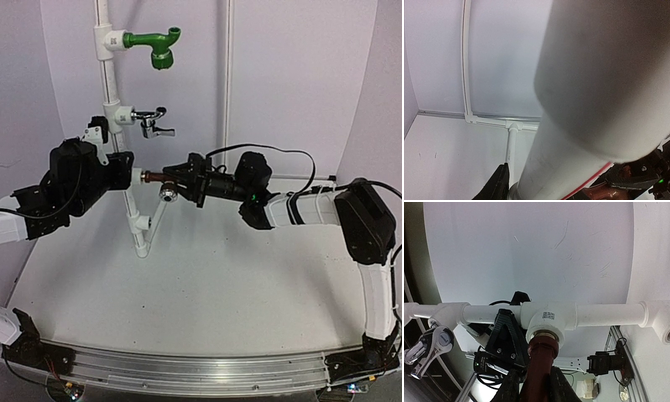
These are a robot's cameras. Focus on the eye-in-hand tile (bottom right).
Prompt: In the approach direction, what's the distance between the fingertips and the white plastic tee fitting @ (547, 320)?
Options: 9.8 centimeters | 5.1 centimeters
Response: 5.1 centimeters

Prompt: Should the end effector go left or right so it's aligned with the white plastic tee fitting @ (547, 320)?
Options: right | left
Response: right

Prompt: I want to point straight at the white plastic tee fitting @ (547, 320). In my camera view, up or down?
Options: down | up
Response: up

